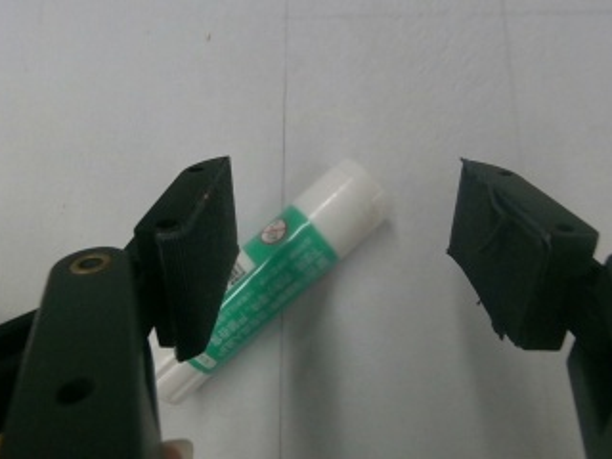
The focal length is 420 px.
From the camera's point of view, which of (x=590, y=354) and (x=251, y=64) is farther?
(x=251, y=64)

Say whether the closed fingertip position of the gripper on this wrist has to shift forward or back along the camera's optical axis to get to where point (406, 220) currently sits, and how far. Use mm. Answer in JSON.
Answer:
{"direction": "forward", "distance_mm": 47}

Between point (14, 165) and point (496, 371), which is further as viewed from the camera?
point (14, 165)

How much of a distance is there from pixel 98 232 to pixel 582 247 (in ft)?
0.514

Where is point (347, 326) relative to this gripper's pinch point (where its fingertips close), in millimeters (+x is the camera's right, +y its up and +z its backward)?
(7, -39, -40)

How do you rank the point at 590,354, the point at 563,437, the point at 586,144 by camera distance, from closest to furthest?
the point at 590,354, the point at 563,437, the point at 586,144

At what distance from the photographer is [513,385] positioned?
0.457ft

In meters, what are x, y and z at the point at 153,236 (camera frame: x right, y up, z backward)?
(-0.028, -0.001, -0.078)

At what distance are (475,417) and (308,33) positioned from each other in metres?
0.161

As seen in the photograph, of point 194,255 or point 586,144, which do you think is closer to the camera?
point 194,255

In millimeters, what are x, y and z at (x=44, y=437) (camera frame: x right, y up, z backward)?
(-29, -23, -47)

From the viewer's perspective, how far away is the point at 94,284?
0.070 m

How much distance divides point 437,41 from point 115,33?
137 mm

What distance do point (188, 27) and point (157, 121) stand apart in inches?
1.78

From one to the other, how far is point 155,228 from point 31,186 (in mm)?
121

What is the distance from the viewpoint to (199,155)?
16.5 cm

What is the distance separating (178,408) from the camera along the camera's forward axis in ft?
0.484

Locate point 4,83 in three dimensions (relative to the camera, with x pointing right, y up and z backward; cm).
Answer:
(-12.8, 6.2, -17.9)

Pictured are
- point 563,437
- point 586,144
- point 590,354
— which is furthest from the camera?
point 586,144

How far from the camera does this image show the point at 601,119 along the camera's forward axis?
0.520 ft

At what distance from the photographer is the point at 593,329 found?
7.1 centimetres

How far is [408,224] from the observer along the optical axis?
0.154 m

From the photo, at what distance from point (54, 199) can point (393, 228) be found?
132 millimetres

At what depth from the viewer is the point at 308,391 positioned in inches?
5.69

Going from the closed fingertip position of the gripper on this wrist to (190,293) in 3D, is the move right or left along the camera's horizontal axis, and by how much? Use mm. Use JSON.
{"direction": "left", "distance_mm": 31}

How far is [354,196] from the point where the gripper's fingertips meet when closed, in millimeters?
26

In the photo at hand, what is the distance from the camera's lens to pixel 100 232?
161 millimetres
